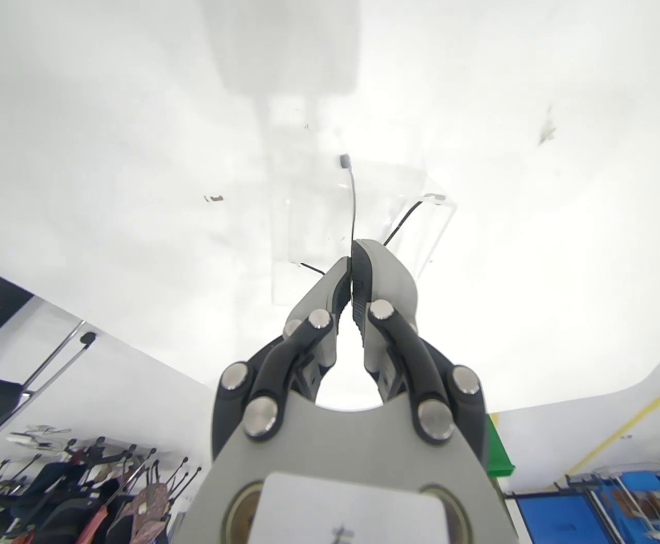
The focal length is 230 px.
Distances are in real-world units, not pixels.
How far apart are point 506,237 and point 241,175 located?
19.7 centimetres

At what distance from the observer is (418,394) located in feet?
0.203

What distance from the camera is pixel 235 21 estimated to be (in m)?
0.102

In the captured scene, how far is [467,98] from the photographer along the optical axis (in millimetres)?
122

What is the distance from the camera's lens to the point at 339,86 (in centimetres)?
11.7

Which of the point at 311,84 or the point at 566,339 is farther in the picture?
the point at 566,339

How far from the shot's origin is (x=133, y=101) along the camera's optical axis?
4.69 inches

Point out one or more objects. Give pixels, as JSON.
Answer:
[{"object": "clear stand", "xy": [309, 221]}]

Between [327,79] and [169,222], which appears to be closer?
[327,79]

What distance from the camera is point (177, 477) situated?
2.862 m

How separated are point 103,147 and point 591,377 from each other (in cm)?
57.6

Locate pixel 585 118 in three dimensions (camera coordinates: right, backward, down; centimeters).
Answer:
(13.3, -12.9, -7.7)

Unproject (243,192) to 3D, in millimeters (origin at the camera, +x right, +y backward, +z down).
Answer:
(-70, -151, -41)

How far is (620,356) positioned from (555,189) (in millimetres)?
305

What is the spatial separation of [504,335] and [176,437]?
3502 millimetres

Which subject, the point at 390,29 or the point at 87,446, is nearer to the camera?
the point at 390,29

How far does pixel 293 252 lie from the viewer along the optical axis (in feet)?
0.600

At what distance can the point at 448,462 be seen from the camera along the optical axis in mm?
52
